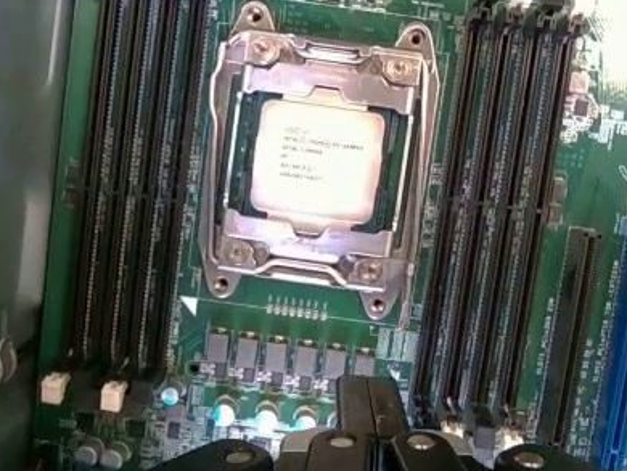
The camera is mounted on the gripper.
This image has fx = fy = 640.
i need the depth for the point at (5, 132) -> About 19.3 cm from the camera.
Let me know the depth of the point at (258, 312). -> Depth: 22.7 cm.
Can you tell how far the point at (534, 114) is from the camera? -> Depth: 21.4 cm.
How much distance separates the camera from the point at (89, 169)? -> Roughly 22.2 cm from the viewpoint.
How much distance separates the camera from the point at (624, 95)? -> Close to 21.7 cm.
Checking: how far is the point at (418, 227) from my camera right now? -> Depth: 22.1 cm.
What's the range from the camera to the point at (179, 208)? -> 22.1 cm from the camera.
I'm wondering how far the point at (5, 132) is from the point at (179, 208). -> Around 6.0 cm.
